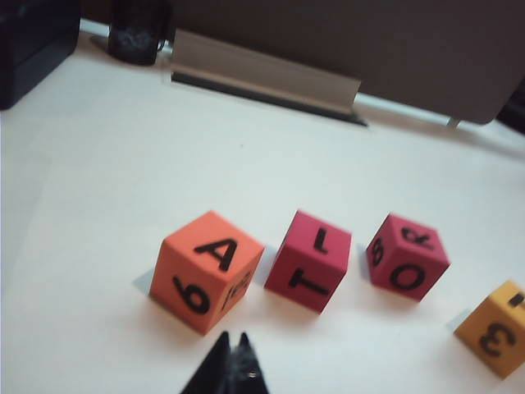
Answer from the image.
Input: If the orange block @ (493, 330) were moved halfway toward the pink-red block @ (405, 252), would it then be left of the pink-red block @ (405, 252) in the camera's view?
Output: No
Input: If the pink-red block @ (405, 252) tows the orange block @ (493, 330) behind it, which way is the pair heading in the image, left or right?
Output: Left
